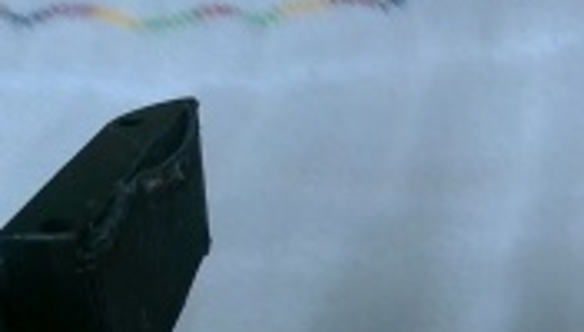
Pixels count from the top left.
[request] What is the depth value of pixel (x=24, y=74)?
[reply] 0.196 m
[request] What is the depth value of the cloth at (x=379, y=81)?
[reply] 0.175 m
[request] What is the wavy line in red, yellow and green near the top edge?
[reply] It looks like a decorative stitched or printed line on the cloth.
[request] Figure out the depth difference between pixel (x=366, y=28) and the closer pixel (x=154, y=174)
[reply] 0.096 m
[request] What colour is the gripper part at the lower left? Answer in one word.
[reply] Black
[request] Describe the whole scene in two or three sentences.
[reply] A pale, whitish cloth fills most of the view, with a wavy multicoloured line running along its top left. A dark, blocky gripper finger reaches in from the lower left. The picture is rather blurry and has a bluish tint.
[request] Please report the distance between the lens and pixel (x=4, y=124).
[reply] 0.189 m
